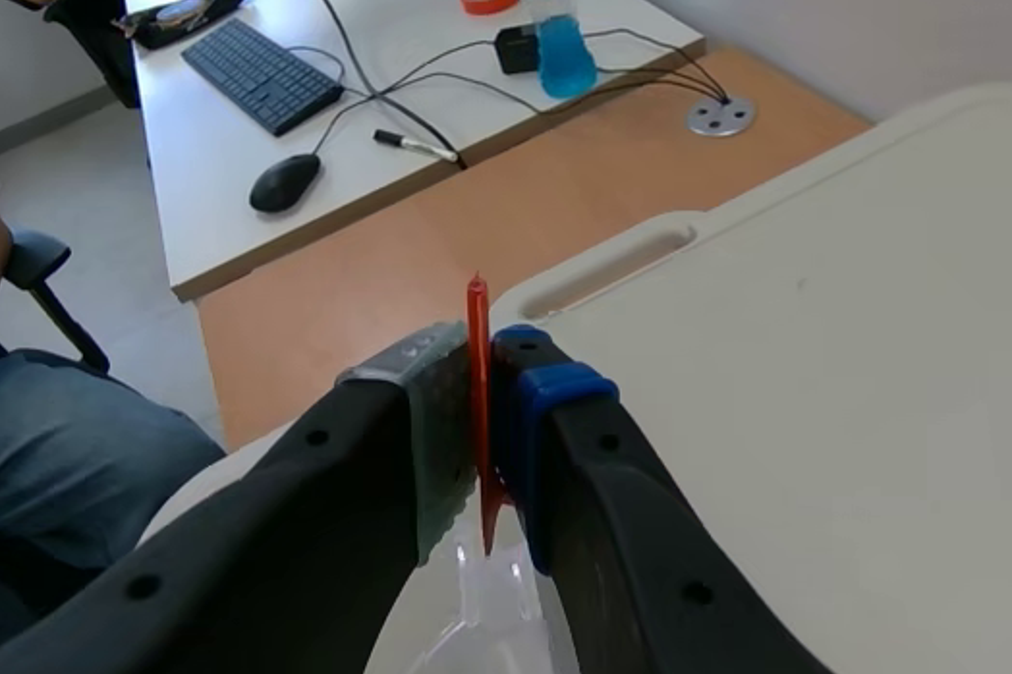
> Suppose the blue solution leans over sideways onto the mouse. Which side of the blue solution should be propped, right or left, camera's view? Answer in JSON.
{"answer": "left"}
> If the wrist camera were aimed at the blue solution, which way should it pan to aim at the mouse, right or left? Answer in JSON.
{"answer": "left"}
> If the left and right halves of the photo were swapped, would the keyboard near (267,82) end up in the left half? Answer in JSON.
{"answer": "no"}
